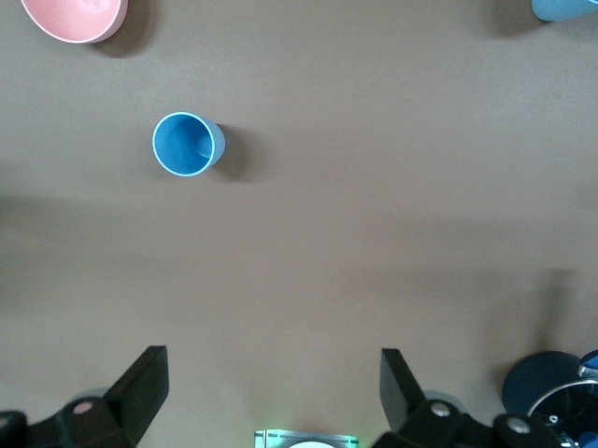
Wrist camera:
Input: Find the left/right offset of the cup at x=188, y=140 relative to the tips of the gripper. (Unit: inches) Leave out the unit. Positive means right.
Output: -6.1
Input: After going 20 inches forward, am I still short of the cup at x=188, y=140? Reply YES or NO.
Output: NO
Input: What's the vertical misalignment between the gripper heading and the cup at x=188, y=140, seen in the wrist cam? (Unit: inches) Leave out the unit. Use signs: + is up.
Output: 5.6
